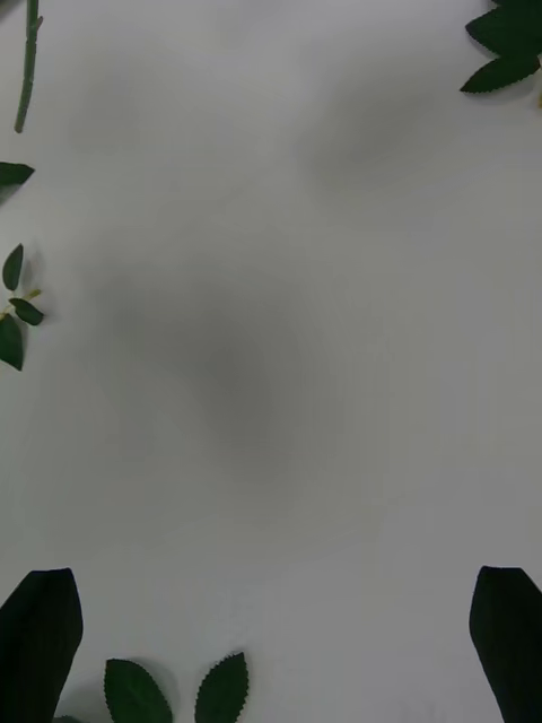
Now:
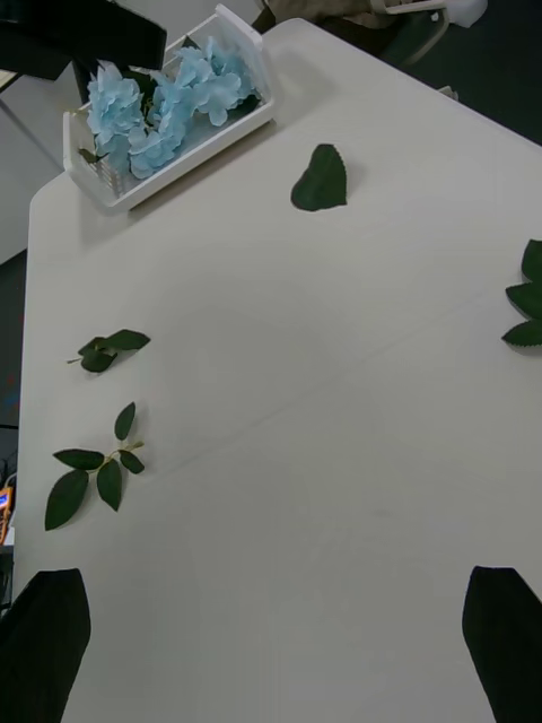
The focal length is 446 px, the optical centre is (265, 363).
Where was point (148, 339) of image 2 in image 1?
[31, 170]
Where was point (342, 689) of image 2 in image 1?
[289, 507]
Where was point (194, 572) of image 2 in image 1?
[116, 418]
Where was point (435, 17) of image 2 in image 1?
out of view
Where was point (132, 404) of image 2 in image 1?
[20, 247]
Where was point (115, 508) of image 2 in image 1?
[18, 367]
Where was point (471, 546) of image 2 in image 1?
[427, 335]
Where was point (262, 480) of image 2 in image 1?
[182, 306]
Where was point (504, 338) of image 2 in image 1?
[464, 89]
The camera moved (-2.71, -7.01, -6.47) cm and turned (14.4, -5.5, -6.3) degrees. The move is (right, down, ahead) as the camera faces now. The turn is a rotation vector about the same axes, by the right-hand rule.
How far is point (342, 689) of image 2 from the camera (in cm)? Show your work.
In image 1: (289, 507)
Lens distortion: too large to triangulate
Depth by eye ≈ 30.3 cm
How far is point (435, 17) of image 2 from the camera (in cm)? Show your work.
In image 1: out of view, so can't triangulate
Depth by eye ≈ 133.3 cm
